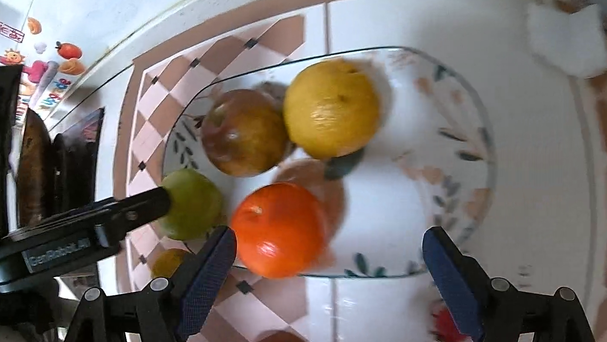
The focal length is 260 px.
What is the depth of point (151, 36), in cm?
28.5
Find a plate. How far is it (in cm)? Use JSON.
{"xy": [424, 172], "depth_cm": 17.5}
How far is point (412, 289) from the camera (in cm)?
17.1
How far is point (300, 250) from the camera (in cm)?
14.7
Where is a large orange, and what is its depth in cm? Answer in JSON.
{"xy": [279, 225], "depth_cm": 14.5}
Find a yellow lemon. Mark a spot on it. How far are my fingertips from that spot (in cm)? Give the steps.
Where the fingertips would meet: at (330, 230), depth ≈ 12.9 cm
Yellow lemon: at (331, 106), depth ≈ 14.2 cm
Forward = object depth - fingertip depth = 14.2 - 12.9 = 1.3 cm
Right of the fingertips ≈ 0.0 cm
Down from the fingertips ≈ -6.4 cm
Total distance = √(forward² + right² + down²) = √(1.3² + 0.0² + (-6.4)²) = 6.5 cm
